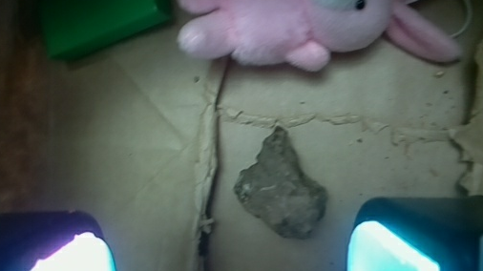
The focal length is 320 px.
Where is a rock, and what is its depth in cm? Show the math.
Position in the image: (273, 189)
Edges: (255, 163), (324, 213)
Span in pixels = √((324 - 255)² + (213 - 163)²) = 85 px
True span ≈ 3.1 cm
Distance = focal length × true span / span in pixels = 320 × 3.1 / 85 = 11.7 cm
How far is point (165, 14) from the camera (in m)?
0.135
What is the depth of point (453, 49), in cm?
11.6
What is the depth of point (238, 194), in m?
0.126
